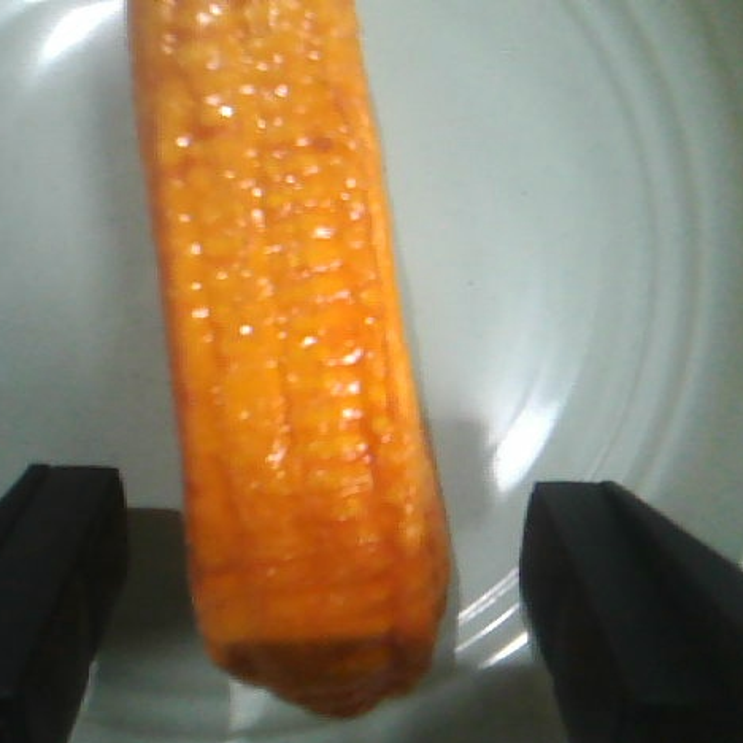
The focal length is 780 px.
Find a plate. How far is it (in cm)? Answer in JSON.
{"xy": [610, 167], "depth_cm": 15.2}
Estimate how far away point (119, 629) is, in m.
0.141
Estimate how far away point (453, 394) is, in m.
0.149
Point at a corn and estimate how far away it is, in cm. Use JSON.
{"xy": [318, 524], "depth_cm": 10.6}
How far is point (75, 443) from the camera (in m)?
0.143
